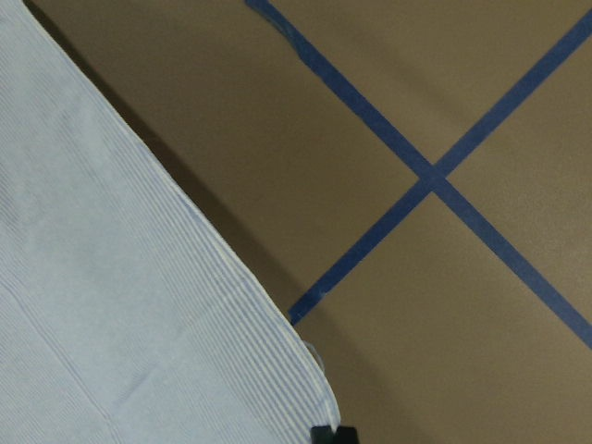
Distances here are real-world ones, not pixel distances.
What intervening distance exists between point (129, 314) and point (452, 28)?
0.236 metres

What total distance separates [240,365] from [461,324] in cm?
13.8

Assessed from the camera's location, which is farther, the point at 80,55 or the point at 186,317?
the point at 80,55

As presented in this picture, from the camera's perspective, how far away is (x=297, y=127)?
9.62 inches

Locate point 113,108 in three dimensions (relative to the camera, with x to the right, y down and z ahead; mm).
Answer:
(-106, -65, 247)

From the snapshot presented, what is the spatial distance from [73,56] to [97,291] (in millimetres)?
135

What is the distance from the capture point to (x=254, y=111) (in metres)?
0.244

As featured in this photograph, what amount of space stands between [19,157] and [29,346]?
0.390 feet

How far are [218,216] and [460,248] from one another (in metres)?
0.144

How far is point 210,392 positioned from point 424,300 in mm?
133

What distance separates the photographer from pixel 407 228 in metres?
0.250

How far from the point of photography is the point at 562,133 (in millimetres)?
233

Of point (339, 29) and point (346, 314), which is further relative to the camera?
point (346, 314)

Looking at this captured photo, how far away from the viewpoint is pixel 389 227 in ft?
0.823

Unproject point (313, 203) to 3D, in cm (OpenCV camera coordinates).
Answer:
(0.9, -1.0, 25.1)

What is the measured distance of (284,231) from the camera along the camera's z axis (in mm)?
255

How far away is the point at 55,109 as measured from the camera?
0.813 ft

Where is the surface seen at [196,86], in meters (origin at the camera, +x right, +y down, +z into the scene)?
(-0.057, -0.077, 0.244)

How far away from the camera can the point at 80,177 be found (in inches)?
9.79

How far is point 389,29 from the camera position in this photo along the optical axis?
0.759ft
